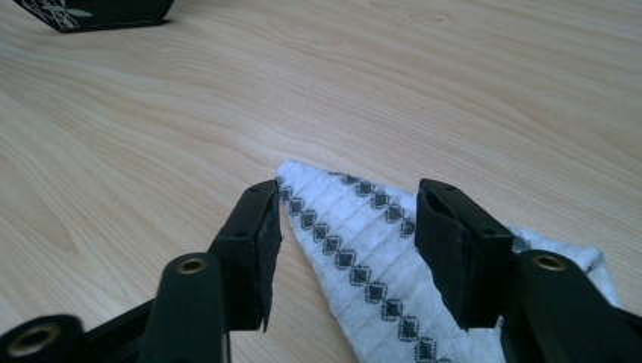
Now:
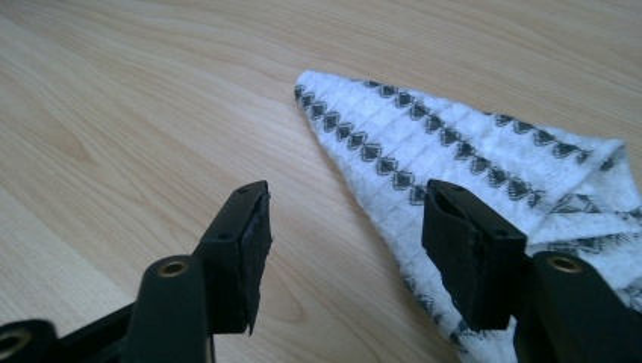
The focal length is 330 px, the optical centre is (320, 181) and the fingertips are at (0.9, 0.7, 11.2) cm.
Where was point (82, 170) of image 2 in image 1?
[67, 262]
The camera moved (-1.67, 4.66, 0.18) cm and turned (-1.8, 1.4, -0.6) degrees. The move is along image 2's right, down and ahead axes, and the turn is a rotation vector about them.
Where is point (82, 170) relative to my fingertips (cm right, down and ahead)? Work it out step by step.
Match in image 1: (67, 262)
Lens distortion: small
Without the rotation = (67, 262) rotated by (1.8, -1.4, 0.6) degrees = (55, 250)
Shift in y = 250 - 170 = 80 px
Pixels from centre = 250 - 181 = 69 px
Depth = (focal length · move down - pixels from centre · move ahead) / shift = (330 · 4.66 - 69 · 0.18) / 80 = (1537.8 - 12.42) / 80 = 1525.38 / 80 = 19.1 cm
Right of the camera = (x - centre x) · depth / focal length = (82 - 320) · 19.1 / 330 = -13.8 cm
Down from the camera = (y - centre y) · depth / focal length = (170 - 181) · 19.1 / 330 = -0.6 cm
Offset = (right, down, depth) - fingertips = (-13.8, -0.6, 19.1) - (0.9, 0.7, 11.2) = (-14.7, -1.3, 7.9) cm
If I closed now, would that point be between the fingertips? no
